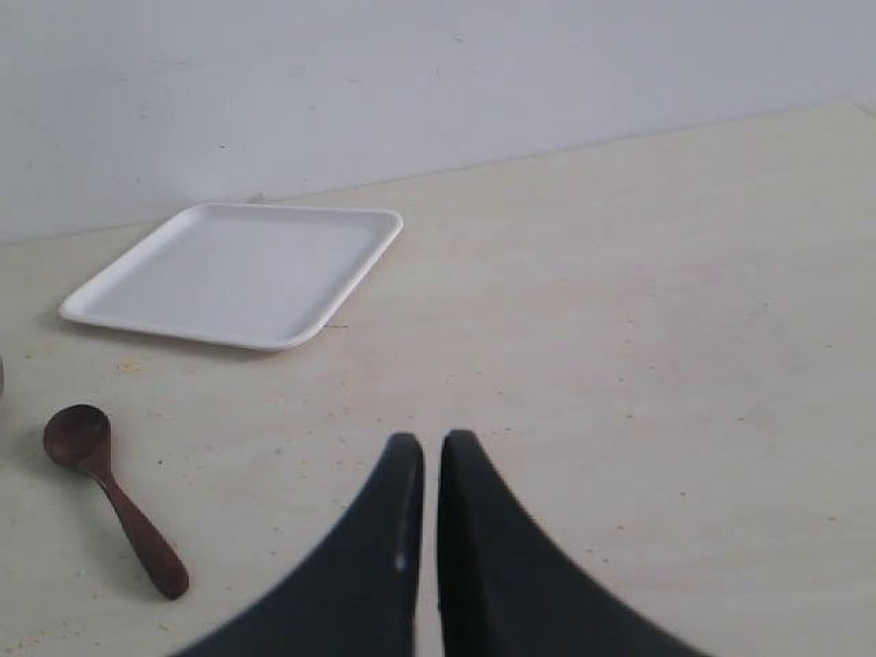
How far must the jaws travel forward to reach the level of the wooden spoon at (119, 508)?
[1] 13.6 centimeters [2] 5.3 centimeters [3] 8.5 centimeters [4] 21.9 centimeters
[4] 21.9 centimeters
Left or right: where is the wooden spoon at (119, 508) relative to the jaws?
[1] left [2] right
[1] left
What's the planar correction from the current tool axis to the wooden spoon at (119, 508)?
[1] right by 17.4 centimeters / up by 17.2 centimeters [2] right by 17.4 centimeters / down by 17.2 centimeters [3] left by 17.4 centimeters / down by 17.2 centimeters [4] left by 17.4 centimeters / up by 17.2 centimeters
[3] left by 17.4 centimeters / down by 17.2 centimeters
